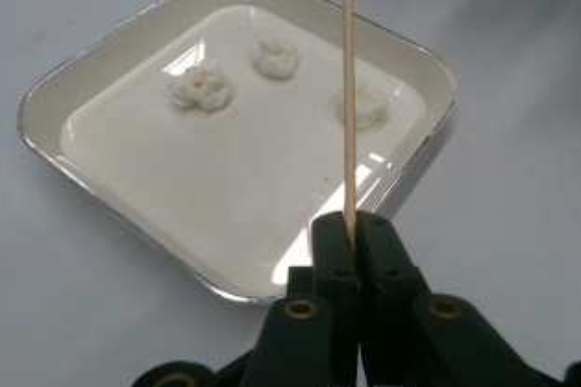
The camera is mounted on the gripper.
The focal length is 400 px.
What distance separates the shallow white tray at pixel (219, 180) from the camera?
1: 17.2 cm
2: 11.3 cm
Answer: 1
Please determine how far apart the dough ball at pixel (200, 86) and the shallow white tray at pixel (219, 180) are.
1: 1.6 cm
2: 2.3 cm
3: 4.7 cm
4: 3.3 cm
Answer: 3
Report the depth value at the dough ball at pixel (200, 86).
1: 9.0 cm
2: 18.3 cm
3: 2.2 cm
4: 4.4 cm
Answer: 2
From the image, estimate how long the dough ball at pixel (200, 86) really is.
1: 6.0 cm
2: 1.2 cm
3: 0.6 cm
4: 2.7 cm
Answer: 4
